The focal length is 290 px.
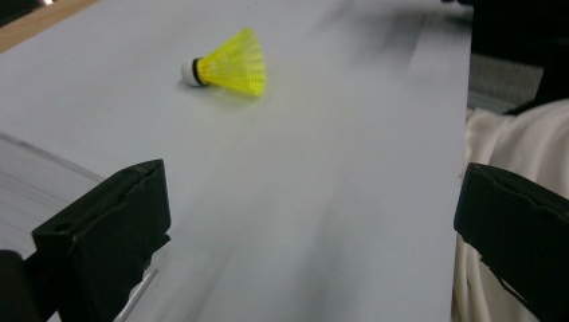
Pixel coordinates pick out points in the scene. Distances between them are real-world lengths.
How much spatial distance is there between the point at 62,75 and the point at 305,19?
301mm

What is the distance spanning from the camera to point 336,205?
23.0cm

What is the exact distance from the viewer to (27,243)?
20.1 centimetres

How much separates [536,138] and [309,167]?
20.5 centimetres

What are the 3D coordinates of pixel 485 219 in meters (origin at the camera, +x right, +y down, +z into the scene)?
(0.054, 0.016, 0.078)

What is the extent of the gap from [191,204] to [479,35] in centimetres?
46.2

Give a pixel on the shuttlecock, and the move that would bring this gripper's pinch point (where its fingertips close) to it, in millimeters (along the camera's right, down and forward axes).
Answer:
[228,65], offset (-63, -100, 165)

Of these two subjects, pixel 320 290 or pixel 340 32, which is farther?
pixel 340 32

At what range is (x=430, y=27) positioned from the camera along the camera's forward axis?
40.0cm

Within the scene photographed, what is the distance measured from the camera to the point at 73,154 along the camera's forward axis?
24.9 cm

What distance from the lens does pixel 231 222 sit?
0.715ft

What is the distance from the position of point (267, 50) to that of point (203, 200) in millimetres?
213

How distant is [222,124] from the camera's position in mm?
278

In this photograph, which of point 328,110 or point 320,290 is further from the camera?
point 328,110

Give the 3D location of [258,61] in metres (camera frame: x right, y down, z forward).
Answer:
(-0.026, -0.100, 0.291)

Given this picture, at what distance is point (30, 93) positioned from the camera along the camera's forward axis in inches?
11.45

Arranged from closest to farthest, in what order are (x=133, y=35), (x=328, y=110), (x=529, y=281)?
(x=529, y=281), (x=328, y=110), (x=133, y=35)

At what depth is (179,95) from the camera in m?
0.299
